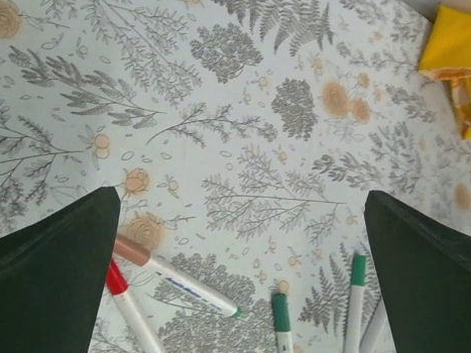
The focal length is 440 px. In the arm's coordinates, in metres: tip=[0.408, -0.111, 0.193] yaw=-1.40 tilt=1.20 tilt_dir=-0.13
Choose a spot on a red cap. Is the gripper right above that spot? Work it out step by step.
Red cap: at (118, 287)
Where the gripper would land: (80, 218)
Error right in the image ≈ 0.027 m
Error up in the image ≈ -0.045 m
Image right, in the arm's axes = (cos(yaw), sin(yaw)) = (cos(-1.40), sin(-1.40)) = (0.170, -0.985)
Image up, in the arm's axes = (-sin(yaw), cos(yaw)) = (0.985, 0.170)
Move = error right × image right + error up × image up = 0.027 × (0.170, -0.985) + (-0.045) × (0.985, 0.170) = (-0.040, -0.034) m
New position = tip + move = (0.408, -0.111) + (-0.040, -0.034) = (0.368, -0.145) m
Length of the move = √((-0.040)² + (-0.034)²) = 0.052 m
Lined up (within 0.02 m)? 0.052 ≥ 0.02, so no
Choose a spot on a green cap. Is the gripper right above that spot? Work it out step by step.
Green cap: at (278, 298)
Where the gripper would land: (80, 218)
Error right in the image ≈ 0.169 m
Error up in the image ≈ -0.062 m
Image right, in the arm's axes = (cos(yaw), sin(yaw)) = (cos(-1.40), sin(-1.40)) = (0.170, -0.985)
Image up, in the arm's axes = (-sin(yaw), cos(yaw)) = (0.985, 0.170)
Move = error right × image right + error up × image up = 0.169 × (0.170, -0.985) + (-0.062) × (0.985, 0.170) = (-0.032, -0.177) m
New position = tip + move = (0.408, -0.111) + (-0.032, -0.177) = (0.376, -0.288) m
Length of the move = √((-0.032)² + (-0.177)²) = 0.180 m
Lined up (within 0.02 m)? 0.180 ≥ 0.02, so no
